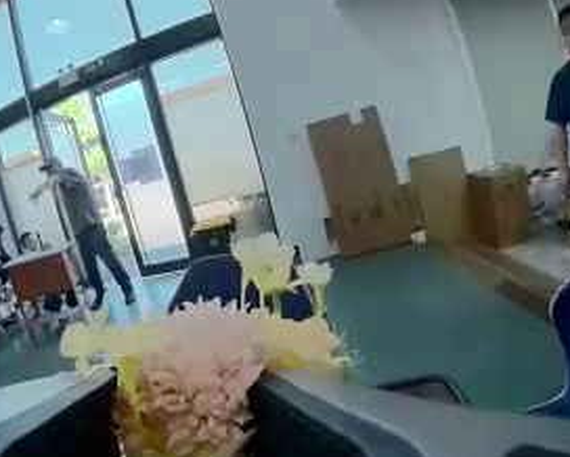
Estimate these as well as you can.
<question>Tell me the distance between the camera and the spot at (x=24, y=340). (Unit: meters) Round it.</question>
<answer>2.2 m</answer>
<question>Camera-to-spot at (x=57, y=355) range (meters)? Round it.</question>
<answer>2.0 m</answer>
<question>How far do you reckon the spot at (x=351, y=82) is from the spot at (x=116, y=263) (meters)? Round it.</question>
<answer>3.0 m</answer>
<question>Report the depth value at the spot at (x=411, y=269). (Unit: meters) Round it.</question>
<answer>2.6 m</answer>
